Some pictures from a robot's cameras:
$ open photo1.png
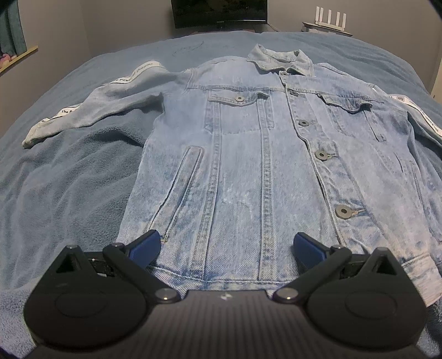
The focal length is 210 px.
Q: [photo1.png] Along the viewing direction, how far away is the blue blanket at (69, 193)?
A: 9.8 inches.
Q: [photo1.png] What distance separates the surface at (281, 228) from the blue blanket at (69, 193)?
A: 11.7 inches.
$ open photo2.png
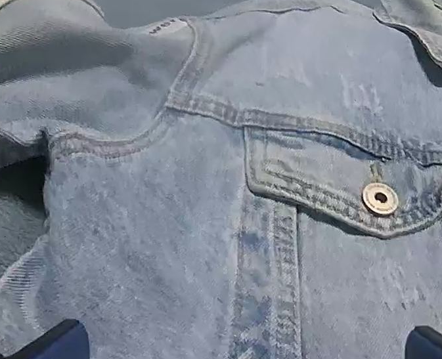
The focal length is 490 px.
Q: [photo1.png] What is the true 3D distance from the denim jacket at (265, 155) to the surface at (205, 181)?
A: 3.6 inches.
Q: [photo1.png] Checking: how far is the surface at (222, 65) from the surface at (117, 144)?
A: 14.0 inches.
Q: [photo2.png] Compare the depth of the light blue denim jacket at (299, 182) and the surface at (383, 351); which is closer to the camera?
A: The surface at (383, 351).
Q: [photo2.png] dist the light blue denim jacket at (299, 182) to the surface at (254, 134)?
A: 1.5 inches.
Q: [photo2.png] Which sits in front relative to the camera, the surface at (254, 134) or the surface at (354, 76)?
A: The surface at (254, 134).
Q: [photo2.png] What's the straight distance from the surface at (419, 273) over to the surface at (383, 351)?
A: 1.8 inches.
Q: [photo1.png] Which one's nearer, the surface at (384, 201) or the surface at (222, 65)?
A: The surface at (384, 201).
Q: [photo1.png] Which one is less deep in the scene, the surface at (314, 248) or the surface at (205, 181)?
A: The surface at (314, 248).
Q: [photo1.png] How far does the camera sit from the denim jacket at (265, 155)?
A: 10.8 inches.
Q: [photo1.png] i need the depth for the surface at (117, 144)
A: 12.0 inches.
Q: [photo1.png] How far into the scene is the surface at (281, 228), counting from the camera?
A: 7.3 inches.
